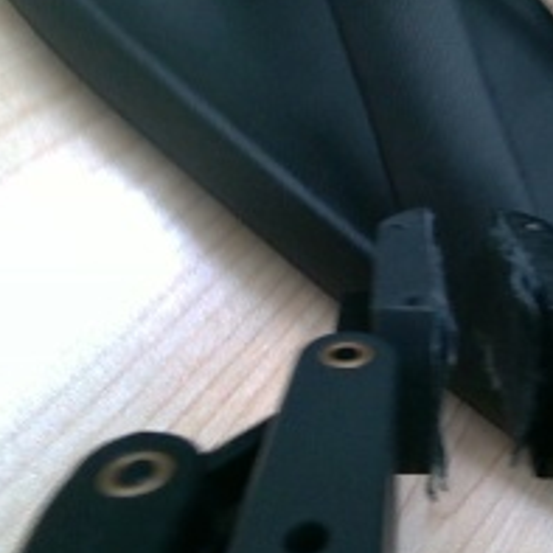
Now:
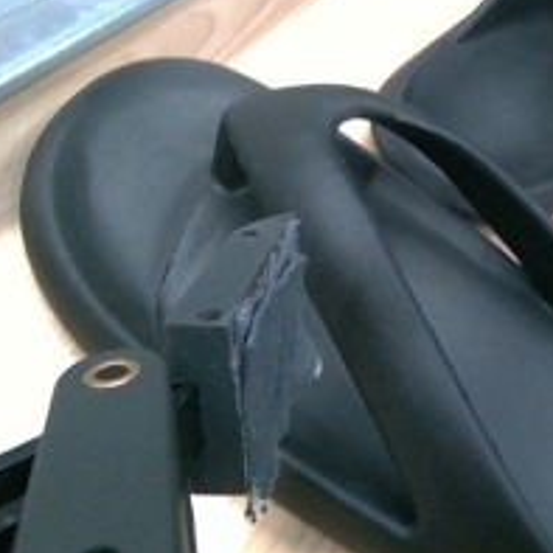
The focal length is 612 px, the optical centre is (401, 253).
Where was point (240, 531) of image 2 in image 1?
[185, 251]
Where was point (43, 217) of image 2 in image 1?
out of view
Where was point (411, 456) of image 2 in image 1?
[411, 163]
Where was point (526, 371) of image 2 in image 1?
[551, 136]
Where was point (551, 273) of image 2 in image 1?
out of view
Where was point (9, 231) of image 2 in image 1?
out of view
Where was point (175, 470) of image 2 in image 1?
on the gripper
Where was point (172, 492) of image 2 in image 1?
on the gripper
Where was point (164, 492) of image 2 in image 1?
on the gripper
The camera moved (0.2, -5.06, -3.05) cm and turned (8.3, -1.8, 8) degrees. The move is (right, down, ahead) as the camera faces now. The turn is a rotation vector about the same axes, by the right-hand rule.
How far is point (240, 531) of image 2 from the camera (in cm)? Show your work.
Match in image 1: (185, 251)
Lens distortion: small
Corrected for the turn = (185, 251) rotated by (-8.3, 1.8, -8) degrees = (212, 369)
Disparity in y = 369 - 531 = -162 px
Pixels from centre = 369 - 253 = 116 px
Depth = (focal length × move down - pixels from centre × move ahead) / disparity = (612 × (-5.06) - 116 × (-3.05)) / (-162) = (-3096.72 - (-353.8)) / (-162) = -2742.92 / (-162) = 16.9 cm
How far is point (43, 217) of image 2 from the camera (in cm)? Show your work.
Match in image 1: out of view, so can't triangulate
Depth by eye ≈ 17.6 cm
